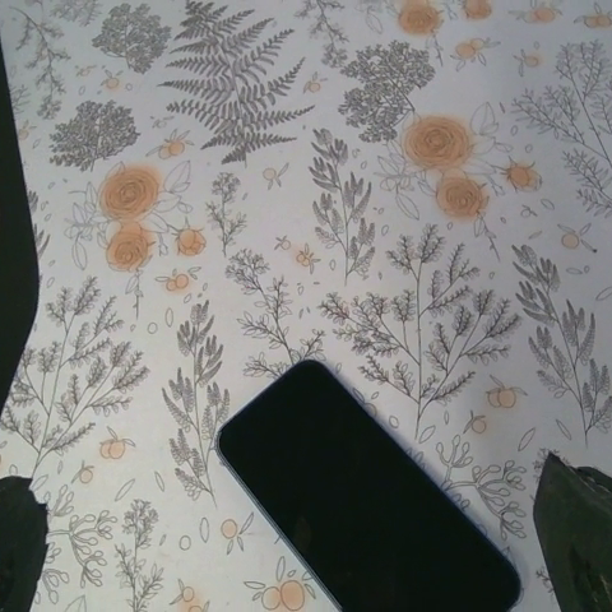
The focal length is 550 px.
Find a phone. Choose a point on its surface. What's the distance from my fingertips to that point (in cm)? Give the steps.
Where the fingertips would meet: pixel (300, 505), depth ~ 9.5 cm
Phone: pixel (287, 482), depth ~ 26.6 cm
Forward = object depth - fingertip depth = 26.6 - 9.5 = 17.1 cm
Right of the fingertips ~ -0.3 cm
Down from the fingertips ~ 4.9 cm
Total distance = sqrt(forward**2 + right**2 + down**2) = sqrt(17.1**2 + (-0.3)**2 + 4.9**2) = 17.8 cm
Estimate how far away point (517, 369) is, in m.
0.28
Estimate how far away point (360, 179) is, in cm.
33.3
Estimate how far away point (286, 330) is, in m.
0.30
